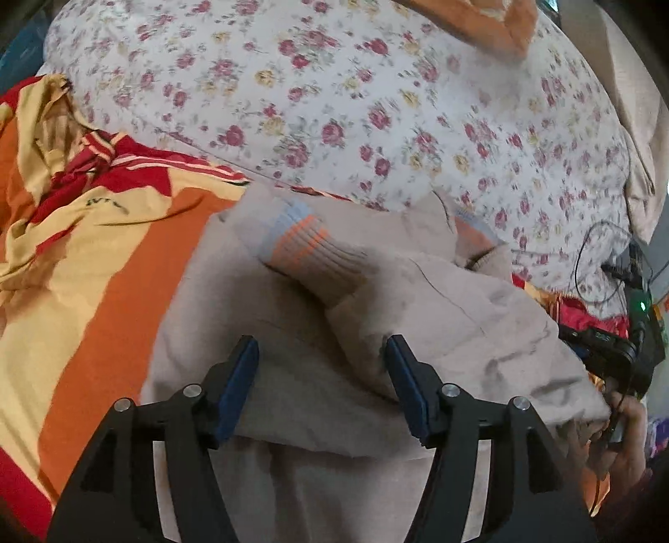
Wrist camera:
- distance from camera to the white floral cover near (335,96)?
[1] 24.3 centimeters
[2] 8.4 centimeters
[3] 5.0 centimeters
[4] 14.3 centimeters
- 1
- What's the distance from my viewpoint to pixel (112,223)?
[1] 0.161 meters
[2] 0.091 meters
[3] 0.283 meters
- 1
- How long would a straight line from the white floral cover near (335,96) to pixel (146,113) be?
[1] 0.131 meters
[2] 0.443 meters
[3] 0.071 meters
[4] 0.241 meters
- 4
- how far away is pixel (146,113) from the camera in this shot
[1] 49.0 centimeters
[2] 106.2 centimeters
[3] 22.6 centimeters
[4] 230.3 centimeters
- 3
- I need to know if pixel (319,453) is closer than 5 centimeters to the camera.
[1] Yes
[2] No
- 2
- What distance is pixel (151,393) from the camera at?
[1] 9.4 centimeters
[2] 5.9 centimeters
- 1
